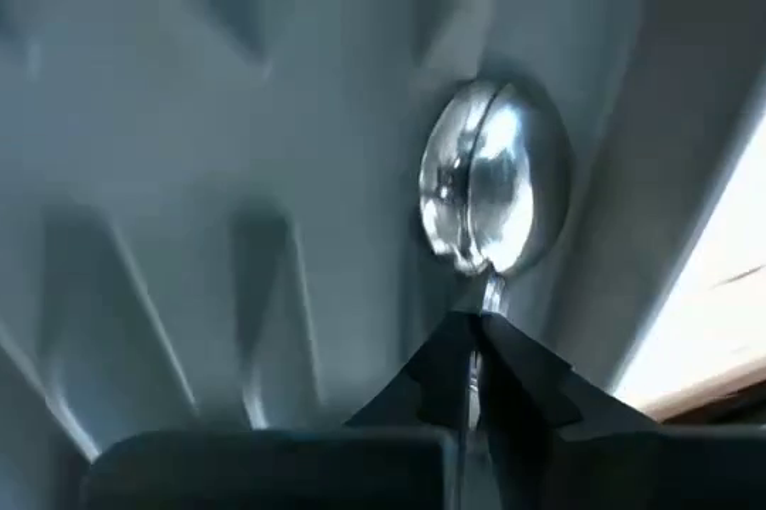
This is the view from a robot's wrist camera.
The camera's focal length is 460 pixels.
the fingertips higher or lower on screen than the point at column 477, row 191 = lower
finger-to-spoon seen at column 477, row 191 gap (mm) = 49
